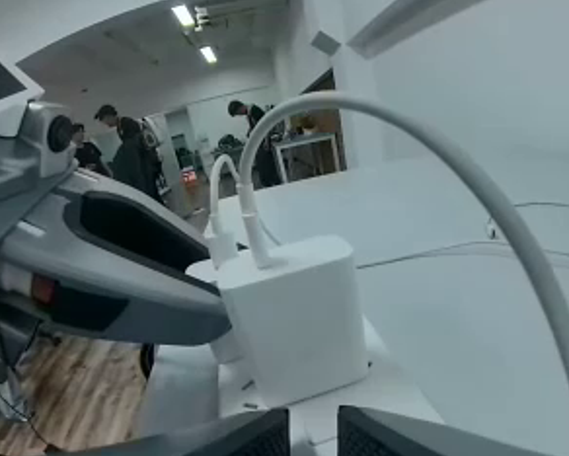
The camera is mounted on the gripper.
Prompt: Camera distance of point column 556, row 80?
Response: ~0.70 meters

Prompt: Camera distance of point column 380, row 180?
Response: ~0.64 meters

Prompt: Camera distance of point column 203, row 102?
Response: ~5.28 meters

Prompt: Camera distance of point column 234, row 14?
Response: ~4.36 meters

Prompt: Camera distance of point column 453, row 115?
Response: ~1.34 meters

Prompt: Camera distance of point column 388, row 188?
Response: ~0.55 meters

